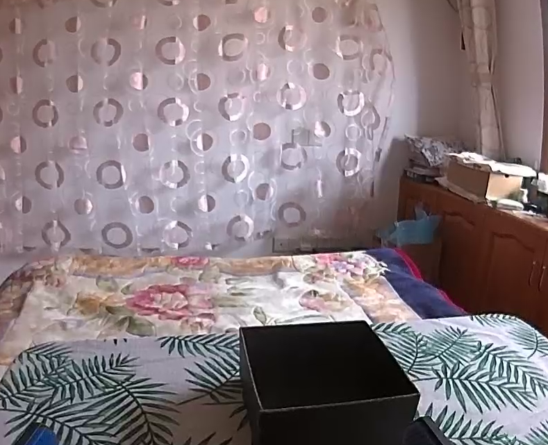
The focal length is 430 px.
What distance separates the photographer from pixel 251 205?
89.62 inches

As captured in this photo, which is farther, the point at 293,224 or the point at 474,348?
the point at 293,224

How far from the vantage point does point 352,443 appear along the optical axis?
0.956 ft

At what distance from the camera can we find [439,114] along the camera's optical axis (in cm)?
241.5

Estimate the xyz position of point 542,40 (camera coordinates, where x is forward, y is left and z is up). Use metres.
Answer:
(1.733, -1.368, 0.995)

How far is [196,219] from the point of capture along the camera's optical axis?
87.53 inches

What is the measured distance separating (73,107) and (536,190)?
227.1cm

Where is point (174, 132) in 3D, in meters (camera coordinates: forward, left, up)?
(2.095, 0.488, 0.464)

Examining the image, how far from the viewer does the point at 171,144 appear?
2104 millimetres

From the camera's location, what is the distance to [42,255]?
2038mm

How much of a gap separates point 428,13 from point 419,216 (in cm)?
125.6

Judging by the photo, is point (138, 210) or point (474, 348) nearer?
point (474, 348)

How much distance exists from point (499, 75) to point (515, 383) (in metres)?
2.197

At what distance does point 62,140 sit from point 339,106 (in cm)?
144.5

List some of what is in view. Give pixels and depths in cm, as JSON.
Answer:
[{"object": "open black box", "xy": [326, 391], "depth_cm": 38.4}]

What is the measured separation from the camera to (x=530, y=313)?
4.759ft

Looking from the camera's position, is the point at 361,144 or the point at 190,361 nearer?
the point at 190,361

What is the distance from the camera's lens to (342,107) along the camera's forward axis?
225.3cm
